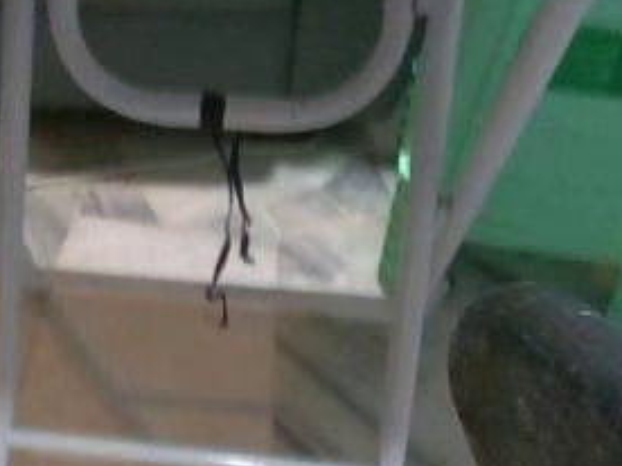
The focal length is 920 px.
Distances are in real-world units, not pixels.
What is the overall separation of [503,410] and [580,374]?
15mm

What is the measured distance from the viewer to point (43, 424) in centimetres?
93.5

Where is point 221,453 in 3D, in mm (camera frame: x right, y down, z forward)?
(-91, 223, 924)

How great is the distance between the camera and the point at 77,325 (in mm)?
1052

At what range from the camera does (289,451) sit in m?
0.94

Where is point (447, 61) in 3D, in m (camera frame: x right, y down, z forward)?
(0.090, -0.116, 0.656)

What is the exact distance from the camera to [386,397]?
774 millimetres

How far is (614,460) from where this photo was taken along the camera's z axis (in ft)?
0.25

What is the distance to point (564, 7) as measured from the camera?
1.837 feet

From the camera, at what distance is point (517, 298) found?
3.84 inches

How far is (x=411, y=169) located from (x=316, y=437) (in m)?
0.35

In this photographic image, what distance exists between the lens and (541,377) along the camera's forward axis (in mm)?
88

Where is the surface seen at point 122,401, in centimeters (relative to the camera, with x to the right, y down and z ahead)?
(-20.3, 18.2, 96.8)

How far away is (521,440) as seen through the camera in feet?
0.30
